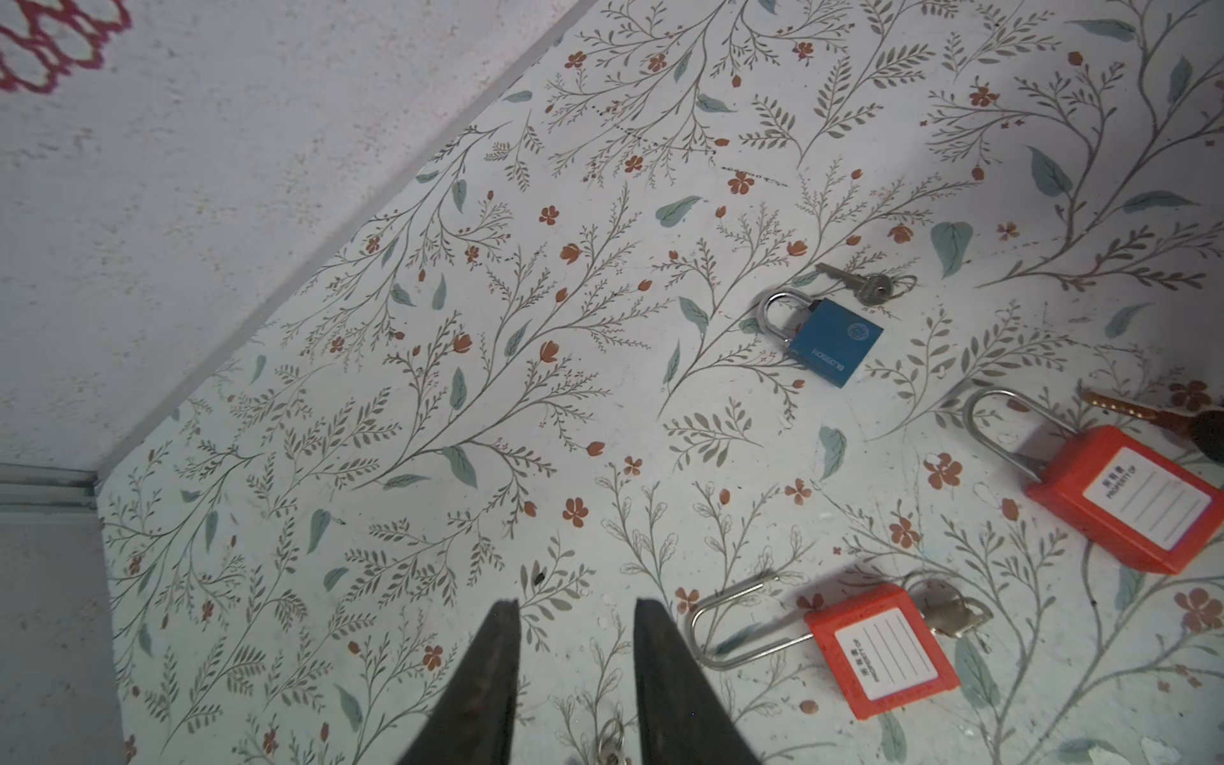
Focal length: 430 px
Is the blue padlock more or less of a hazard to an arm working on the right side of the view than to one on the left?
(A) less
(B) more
B
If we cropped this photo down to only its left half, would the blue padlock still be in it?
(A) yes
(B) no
B
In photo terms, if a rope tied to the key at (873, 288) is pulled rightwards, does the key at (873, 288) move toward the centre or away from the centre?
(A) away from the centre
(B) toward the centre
A
